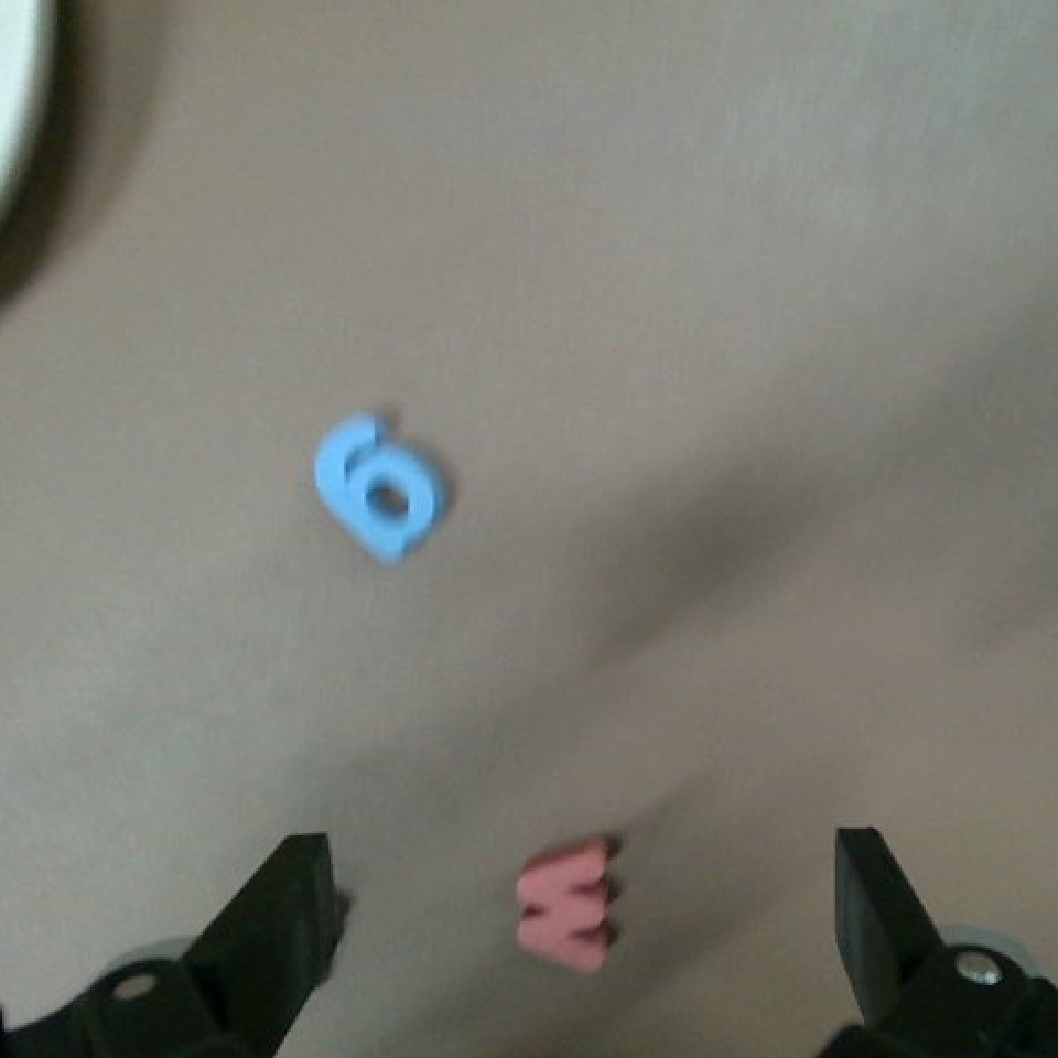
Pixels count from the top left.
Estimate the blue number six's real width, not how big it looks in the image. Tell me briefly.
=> 3.4 cm, roughly.
